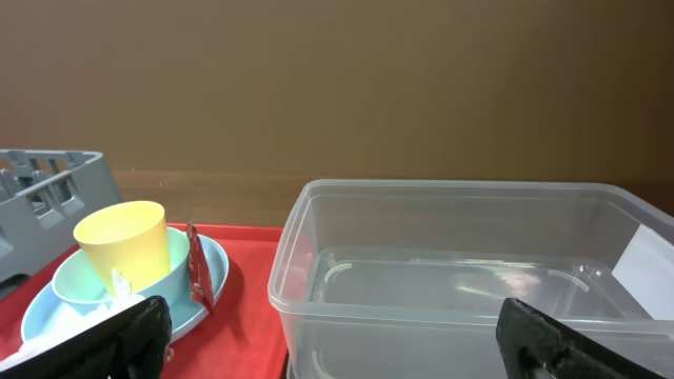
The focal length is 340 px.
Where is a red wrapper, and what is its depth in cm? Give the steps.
Location: (199, 267)
Edges: (189, 222), (205, 307)
Span in pixels = sqrt((205 - 189)**2 + (307 - 222)**2) = 86 px
Actual span ~ 8.3 cm
Depth = focal length * actual span / span in pixels = 340 * 8.3 / 86 = 32.8 cm
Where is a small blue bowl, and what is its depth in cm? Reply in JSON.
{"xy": [79, 279], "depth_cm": 32.0}
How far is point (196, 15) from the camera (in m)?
0.521
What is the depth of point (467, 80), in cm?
52.7
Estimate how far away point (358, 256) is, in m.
0.392
